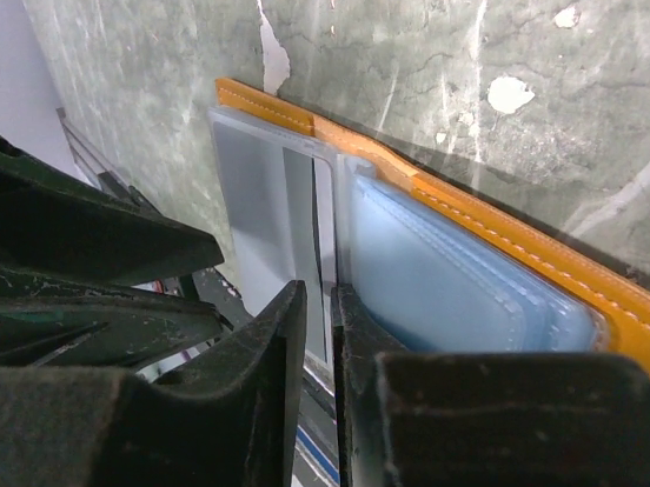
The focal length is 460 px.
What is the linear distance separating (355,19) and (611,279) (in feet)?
0.248

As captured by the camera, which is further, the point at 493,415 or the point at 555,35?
the point at 555,35

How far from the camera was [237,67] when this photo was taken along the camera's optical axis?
0.519 feet

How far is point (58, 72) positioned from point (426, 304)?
51.3 cm

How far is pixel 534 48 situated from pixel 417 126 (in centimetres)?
3.1

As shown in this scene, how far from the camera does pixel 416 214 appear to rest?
101 millimetres

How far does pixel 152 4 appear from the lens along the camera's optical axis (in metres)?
0.200

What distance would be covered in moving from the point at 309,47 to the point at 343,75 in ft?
0.049

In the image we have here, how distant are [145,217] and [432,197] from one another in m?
0.114

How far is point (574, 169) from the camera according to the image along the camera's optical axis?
75 mm

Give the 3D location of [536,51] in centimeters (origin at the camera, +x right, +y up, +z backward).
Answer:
(3.4, 3.1, -7.3)

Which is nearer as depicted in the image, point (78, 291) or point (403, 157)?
point (403, 157)

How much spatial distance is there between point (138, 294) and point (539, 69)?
12.5cm

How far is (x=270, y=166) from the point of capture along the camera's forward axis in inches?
5.79

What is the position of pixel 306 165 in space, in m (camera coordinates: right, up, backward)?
(-0.005, 0.023, -0.134)

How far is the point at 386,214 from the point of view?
4.32 inches

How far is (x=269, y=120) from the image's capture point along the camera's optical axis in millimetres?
147

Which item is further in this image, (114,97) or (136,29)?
(114,97)

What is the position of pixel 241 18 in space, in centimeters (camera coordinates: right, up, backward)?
(-2.6, 7.0, -14.3)

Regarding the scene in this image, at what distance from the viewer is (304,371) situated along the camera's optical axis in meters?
0.215

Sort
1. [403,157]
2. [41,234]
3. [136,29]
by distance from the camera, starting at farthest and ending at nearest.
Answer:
[136,29] > [41,234] > [403,157]

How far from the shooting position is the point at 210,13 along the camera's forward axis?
16.0 cm

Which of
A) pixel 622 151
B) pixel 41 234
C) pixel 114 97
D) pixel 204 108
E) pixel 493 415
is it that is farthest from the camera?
pixel 114 97
